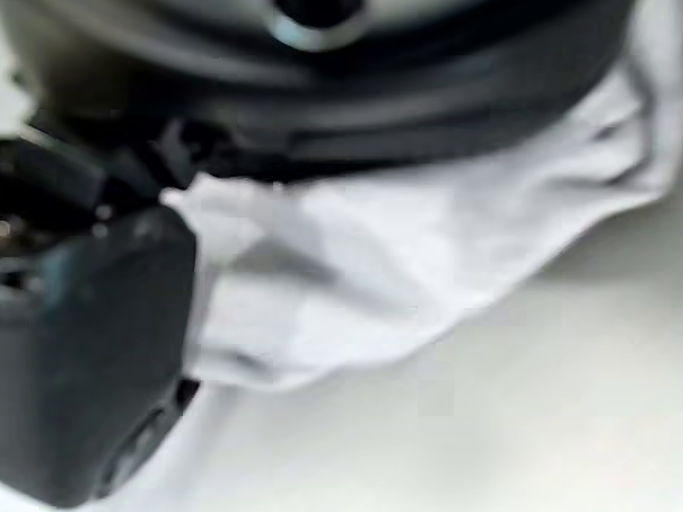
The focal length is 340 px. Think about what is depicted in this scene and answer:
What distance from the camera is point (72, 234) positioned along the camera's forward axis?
4.5 cm

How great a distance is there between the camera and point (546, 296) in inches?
4.35

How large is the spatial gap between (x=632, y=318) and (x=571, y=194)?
4.1 centimetres

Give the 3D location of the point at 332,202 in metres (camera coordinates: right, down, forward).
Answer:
(-0.002, -0.015, 0.094)

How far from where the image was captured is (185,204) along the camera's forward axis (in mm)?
113

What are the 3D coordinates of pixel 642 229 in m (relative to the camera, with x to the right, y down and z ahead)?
(0.094, -0.008, 0.105)

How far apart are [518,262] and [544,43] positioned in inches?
2.51

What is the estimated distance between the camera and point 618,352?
9.4cm

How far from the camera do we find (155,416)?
74mm

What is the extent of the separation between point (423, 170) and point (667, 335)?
7.9 centimetres

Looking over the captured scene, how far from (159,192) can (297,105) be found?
0.028 meters

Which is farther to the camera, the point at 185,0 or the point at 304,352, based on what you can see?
the point at 304,352

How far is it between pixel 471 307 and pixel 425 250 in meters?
0.029

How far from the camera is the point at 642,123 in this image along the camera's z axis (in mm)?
90

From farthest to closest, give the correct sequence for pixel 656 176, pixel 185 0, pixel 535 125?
pixel 656 176 > pixel 535 125 > pixel 185 0

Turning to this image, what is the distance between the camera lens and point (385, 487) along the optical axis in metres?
0.109

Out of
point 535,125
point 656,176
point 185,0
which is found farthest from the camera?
point 656,176

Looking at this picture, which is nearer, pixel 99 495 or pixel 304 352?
pixel 99 495

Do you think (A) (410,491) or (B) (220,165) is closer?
(B) (220,165)

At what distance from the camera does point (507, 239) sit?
9.6cm

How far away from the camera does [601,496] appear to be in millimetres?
81

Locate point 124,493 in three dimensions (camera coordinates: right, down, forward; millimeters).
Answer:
(-109, 120, 168)

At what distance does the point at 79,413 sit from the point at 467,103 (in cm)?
8.0
